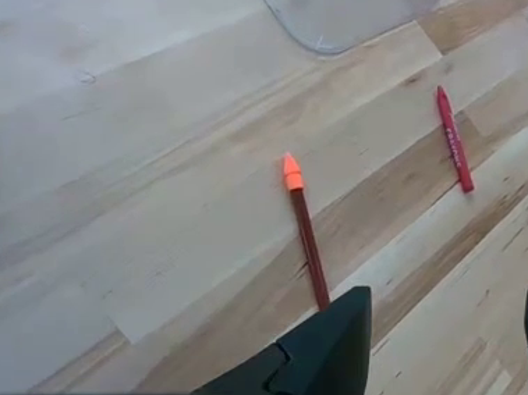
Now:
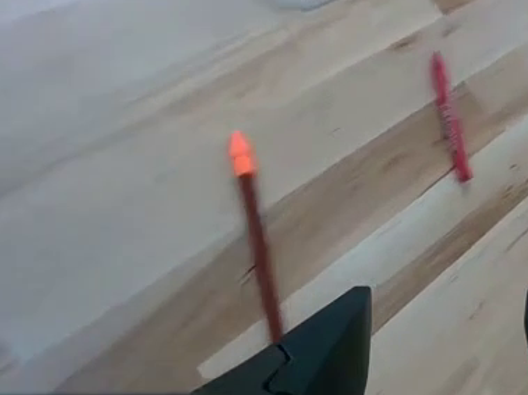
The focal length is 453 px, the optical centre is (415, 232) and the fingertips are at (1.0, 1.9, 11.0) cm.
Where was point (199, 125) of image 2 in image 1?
[258, 149]
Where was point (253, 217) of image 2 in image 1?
[303, 224]
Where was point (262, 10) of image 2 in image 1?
[299, 56]
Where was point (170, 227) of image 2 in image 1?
[239, 232]
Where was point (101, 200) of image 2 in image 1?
[184, 213]
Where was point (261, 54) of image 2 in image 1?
[302, 91]
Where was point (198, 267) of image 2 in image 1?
[263, 264]
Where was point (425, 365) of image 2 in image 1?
[443, 344]
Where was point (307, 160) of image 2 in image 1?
[342, 176]
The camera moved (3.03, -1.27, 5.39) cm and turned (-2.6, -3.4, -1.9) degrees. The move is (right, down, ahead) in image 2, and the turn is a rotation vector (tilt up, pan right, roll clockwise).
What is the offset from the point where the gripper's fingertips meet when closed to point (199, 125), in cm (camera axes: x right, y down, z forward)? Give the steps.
Match in image 1: (258, 149)
Lens distortion: small
With the camera's turn undone = (258, 149) rotated by (2.6, 3.4, 1.9) degrees = (289, 125)
Shift in x = 289 - 199 = 90 px
Pixels from centre = 289 - 415 = -126 px
Depth = (focal length * move right - pixels from centre * move ahead) / shift = (453 * 3.03 - (-126) * 5.39) / 90 = (1372.59 - (-679.14)) / 90 = 2051.73 / 90 = 22.8 cm
Right of the camera = (x - centre x) * depth / focal length = (199 - 415) * 22.8 / 453 = -10.9 cm
Down from the camera = (y - centre y) * depth / focal length = (125 - 232) * 22.8 / 453 = -5.4 cm
From the fingertips = (right, down, depth) - fingertips = (-10.9, -5.4, 22.8) - (1.0, 1.9, 11.0) = (-11.9, -7.3, 11.8) cm
Is that point where the fingertips would close? no
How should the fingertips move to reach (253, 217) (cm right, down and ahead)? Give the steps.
Match in image 1: (303, 224)
Lens distortion: small
With the camera's turn undone = (303, 224) rotated by (2.6, 3.4, 1.9) degrees = (332, 200)
Shift in x = 332 - 253 = 79 px
Pixels from centre = 332 - 415 = -83 px
Depth = (focal length * move right - pixels from centre * move ahead) / shift = (453 * 3.03 - (-83) * 5.39) / 79 = (1372.59 - (-447.37)) / 79 = 1819.96 / 79 = 23.0 cm
Right of the camera = (x - centre x) * depth / focal length = (253 - 415) * 23.0 / 453 = -8.2 cm
Down from the camera = (y - centre y) * depth / focal length = (217 - 232) * 23.0 / 453 = -0.8 cm
From the fingertips = (right, down, depth) - fingertips = (-8.2, -0.8, 23.0) - (1.0, 1.9, 11.0) = (-9.2, -2.7, 12.0) cm
Is that point where the fingertips would close? no
